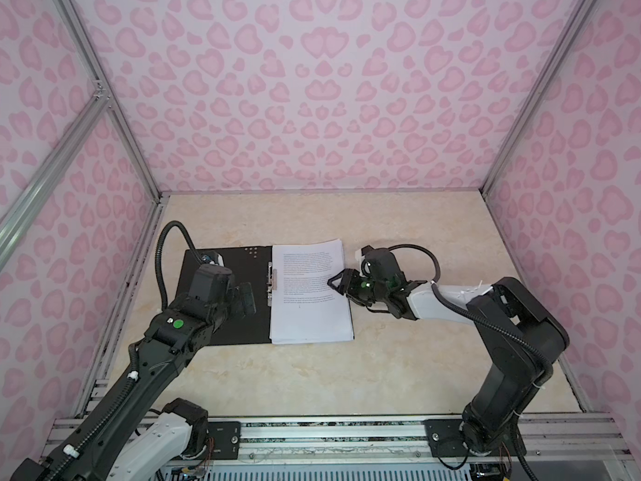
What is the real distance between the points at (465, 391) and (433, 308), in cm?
32.9
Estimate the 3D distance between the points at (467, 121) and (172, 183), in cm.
100.1
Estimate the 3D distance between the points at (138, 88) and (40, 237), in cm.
47.5
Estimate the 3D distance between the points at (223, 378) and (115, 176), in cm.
66.9
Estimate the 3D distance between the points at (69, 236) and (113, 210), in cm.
19.9
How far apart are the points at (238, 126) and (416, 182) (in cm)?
65.3
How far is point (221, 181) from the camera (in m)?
1.240
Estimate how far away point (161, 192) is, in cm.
126.5
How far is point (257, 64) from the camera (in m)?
0.927
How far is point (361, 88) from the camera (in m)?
0.981
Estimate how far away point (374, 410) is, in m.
0.795
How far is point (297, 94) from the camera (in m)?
0.996
